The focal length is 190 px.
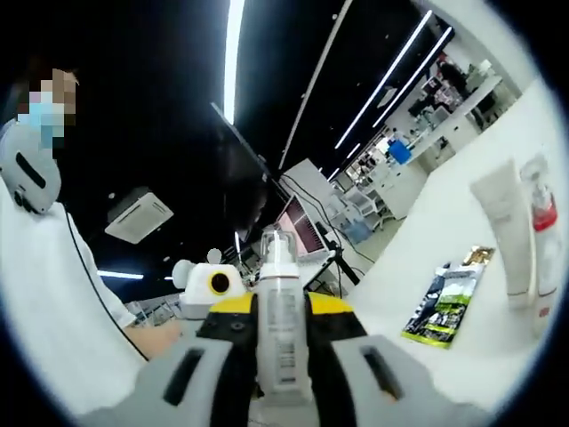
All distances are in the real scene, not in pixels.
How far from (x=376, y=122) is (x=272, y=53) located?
437.2 centimetres

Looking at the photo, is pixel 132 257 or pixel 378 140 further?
pixel 378 140

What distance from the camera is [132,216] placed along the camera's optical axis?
1.931 m

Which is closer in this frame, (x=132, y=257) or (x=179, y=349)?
(x=179, y=349)

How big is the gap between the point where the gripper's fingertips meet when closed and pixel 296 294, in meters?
0.028

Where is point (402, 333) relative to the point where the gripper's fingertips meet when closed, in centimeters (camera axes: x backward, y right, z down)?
(-9.6, 19.6, 15.4)

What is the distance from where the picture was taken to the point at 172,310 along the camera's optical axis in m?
4.050

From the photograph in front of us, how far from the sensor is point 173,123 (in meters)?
1.706

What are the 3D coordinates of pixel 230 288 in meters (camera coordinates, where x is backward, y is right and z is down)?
(-0.186, -0.057, 0.083)

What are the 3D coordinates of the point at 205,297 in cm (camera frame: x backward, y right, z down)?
(-16.4, -7.9, 8.7)

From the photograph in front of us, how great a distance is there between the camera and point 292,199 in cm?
68.1

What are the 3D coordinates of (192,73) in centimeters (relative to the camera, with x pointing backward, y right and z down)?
(-132.7, -91.4, -140.5)

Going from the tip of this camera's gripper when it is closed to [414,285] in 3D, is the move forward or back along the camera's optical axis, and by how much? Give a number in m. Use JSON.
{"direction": "forward", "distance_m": 0.184}

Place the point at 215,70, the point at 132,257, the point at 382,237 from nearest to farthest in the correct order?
the point at 215,70 < the point at 382,237 < the point at 132,257

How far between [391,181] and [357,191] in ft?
2.959

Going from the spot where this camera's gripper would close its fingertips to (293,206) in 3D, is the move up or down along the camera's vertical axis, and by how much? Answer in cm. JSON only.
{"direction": "up", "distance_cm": 7.6}

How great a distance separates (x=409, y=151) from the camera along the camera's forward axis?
225.2cm

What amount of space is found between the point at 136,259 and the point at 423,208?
15.326 ft

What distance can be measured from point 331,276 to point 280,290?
7.319ft

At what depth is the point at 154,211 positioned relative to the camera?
7.406 ft

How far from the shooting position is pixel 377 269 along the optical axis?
0.531 metres

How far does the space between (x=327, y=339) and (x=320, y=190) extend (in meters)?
4.641

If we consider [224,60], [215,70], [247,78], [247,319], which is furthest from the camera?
[247,78]

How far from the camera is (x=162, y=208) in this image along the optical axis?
2.362 meters

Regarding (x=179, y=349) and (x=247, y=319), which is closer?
(x=179, y=349)

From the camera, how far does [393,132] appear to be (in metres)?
4.308

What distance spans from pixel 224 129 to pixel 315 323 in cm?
61.4
